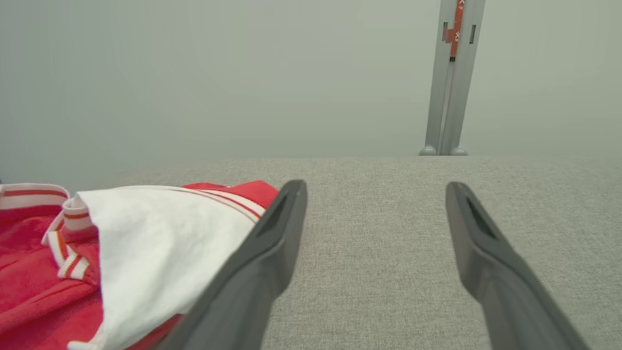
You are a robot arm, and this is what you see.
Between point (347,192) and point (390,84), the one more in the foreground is point (347,192).
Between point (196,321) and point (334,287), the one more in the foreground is point (196,321).
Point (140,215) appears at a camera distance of 19.0 cm.
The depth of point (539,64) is 63.1 cm.
